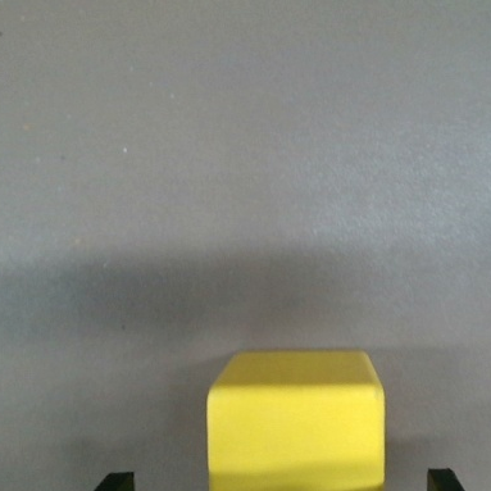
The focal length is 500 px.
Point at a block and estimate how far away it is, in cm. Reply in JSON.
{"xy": [296, 448], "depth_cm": 13.8}
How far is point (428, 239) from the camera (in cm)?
18.4
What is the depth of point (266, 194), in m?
0.183
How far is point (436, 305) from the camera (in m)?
0.187
